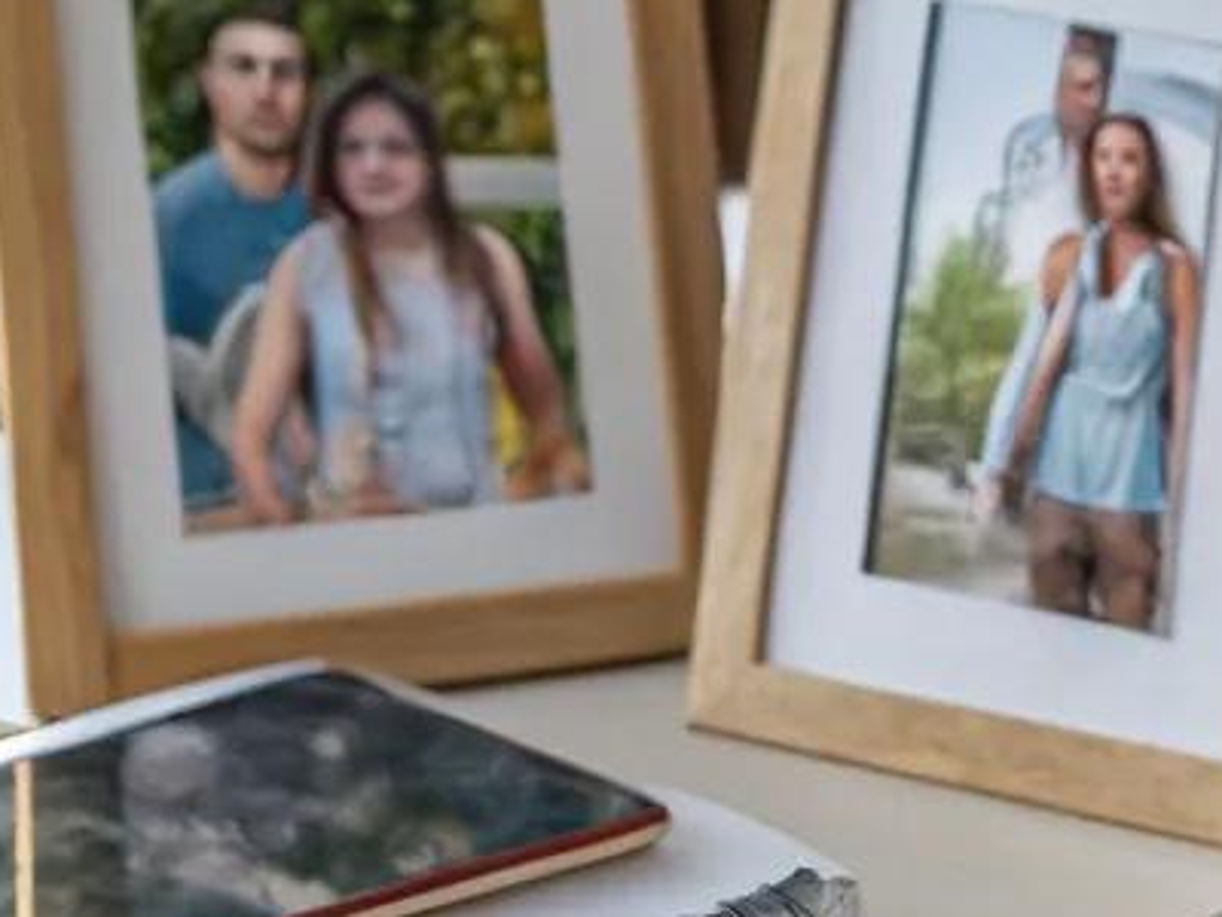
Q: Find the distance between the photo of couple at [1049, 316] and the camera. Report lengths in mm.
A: It's about 2293 mm away.
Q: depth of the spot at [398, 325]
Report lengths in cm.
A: The camera is 237.7 cm from the spot at [398, 325].
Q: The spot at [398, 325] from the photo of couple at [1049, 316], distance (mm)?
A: About 212 mm.
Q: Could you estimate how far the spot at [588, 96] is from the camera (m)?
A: That's 2.395 m.
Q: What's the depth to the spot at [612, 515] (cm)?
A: That's 239.5 cm.
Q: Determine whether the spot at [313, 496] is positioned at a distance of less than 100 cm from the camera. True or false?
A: false
